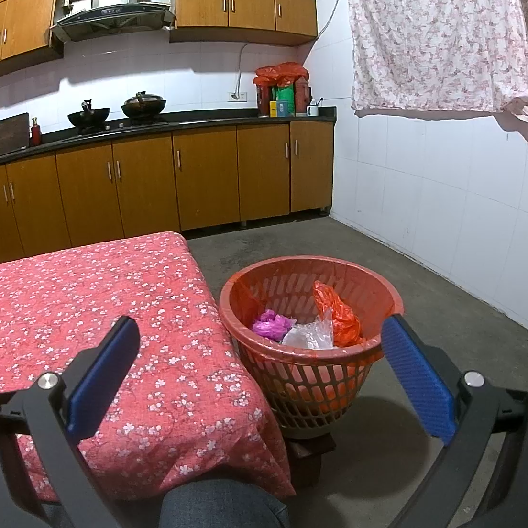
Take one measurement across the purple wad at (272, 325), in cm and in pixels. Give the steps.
True size: about 6.0 cm
Edges: (257, 319), (288, 332)
Size in the image = sqrt((288 - 257)^2 + (332 - 319)^2) = 34 px
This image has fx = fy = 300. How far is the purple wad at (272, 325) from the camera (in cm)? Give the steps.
Distance = focal length * true size / size in the image = 300 * 6.0 / 34 = 52.9 cm
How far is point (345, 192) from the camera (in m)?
2.07
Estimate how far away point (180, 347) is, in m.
0.33
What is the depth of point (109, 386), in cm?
7.8
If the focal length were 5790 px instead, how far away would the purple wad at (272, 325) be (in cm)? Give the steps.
Distance = focal length * true size / size in the image = 5790 * 6.0 / 34 = 1021.8 cm
